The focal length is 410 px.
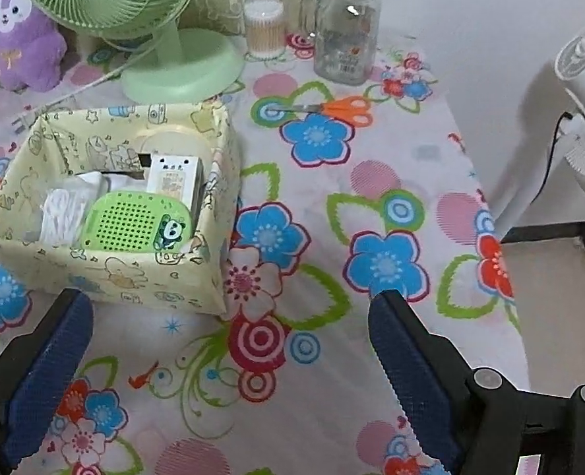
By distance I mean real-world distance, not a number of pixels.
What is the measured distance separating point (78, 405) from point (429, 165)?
419mm

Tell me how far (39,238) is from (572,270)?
148.4cm

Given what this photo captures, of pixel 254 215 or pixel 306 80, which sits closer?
pixel 254 215

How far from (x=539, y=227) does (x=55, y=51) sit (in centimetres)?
139.7

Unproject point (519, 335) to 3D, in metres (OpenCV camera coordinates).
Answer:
(0.210, 0.094, 0.325)

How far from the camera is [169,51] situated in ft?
1.55

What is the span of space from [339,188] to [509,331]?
0.22 meters

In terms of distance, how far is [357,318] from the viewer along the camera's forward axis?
0.34m

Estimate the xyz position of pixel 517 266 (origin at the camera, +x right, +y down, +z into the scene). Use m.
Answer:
(0.744, 0.114, 1.192)

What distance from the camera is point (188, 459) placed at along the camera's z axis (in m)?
0.27

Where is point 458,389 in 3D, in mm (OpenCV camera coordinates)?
(36, 33, 78)

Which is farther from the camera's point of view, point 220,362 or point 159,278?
point 220,362

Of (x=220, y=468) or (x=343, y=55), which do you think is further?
(x=343, y=55)

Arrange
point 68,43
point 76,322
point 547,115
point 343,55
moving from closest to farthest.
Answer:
point 76,322 → point 343,55 → point 68,43 → point 547,115

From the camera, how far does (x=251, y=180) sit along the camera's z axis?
413mm

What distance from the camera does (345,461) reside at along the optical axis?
0.28 metres

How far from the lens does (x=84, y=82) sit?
509 millimetres

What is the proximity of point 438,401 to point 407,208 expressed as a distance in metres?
0.34

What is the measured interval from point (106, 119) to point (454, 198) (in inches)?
14.05

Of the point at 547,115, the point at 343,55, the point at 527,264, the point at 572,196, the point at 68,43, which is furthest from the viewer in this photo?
the point at 527,264

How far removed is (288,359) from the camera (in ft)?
1.04

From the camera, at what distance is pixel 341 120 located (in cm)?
46.3

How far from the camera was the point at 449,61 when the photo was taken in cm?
63.0
